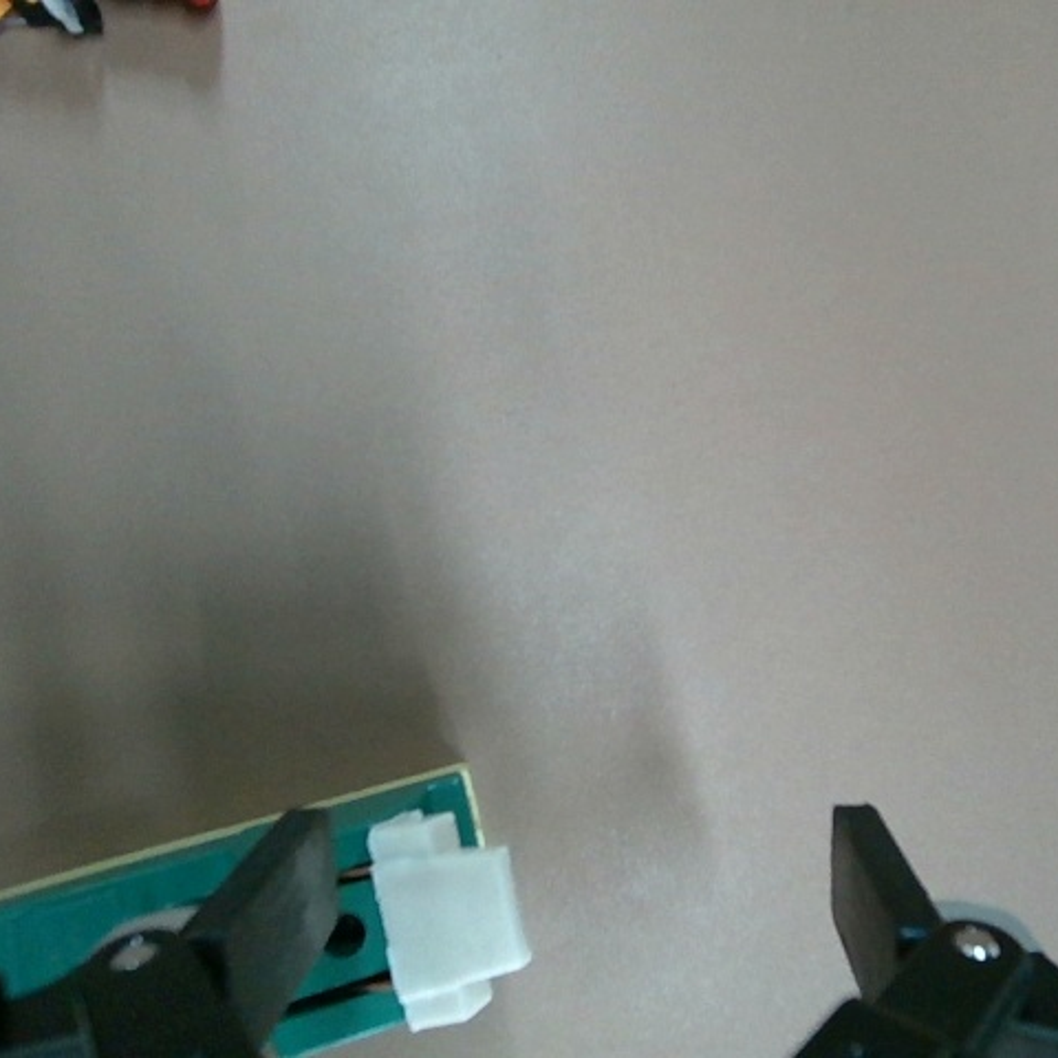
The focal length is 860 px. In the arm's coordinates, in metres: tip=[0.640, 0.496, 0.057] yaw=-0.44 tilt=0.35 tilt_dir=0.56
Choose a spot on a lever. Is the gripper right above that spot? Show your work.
Lever: at (444, 920)
Where the gripper would land: (546, 799)
Error right in the picture: about -0.025 m
Error up in the picture: about -0.014 m
Picture right, in the arm's axes = (cos(yaw), sin(yaw)) = (cos(-0.44), sin(-0.44)) = (0.905, -0.426)
Picture up, in the arm's axes = (-sin(yaw), cos(yaw)) = (0.426, 0.905)
Move = error right * picture right + error up * picture up = -0.025 * (0.905, -0.426) + (-0.014) * (0.426, 0.905) = (-0.029, -0.002) m
New position = tip + move = (0.640, 0.496) + (-0.029, -0.002) = (0.611, 0.494) m
Length of the move = sqrt((-0.029)^2 + (-0.002)^2) = 0.029 m
Lined up (within 0.02 m)? 0.029 >= 0.02, so no
